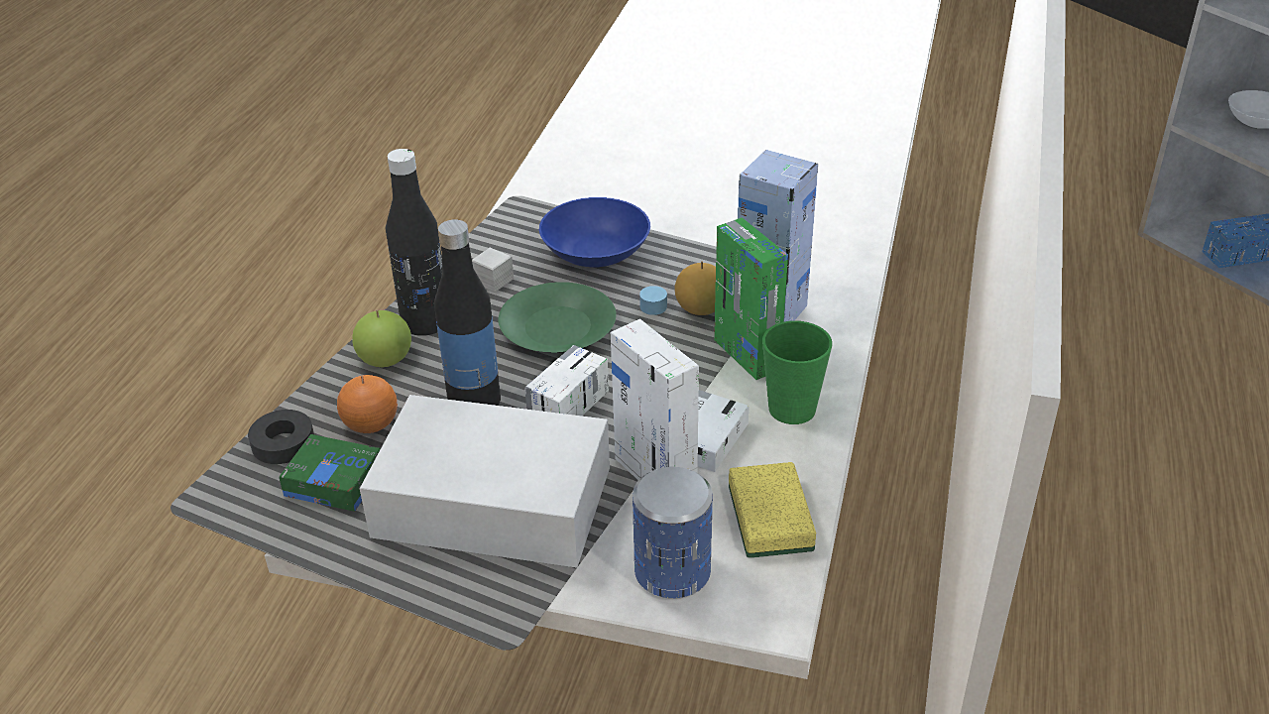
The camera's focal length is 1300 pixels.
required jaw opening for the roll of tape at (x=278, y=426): 0.07 meters
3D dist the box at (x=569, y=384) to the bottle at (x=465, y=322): 0.13 meters
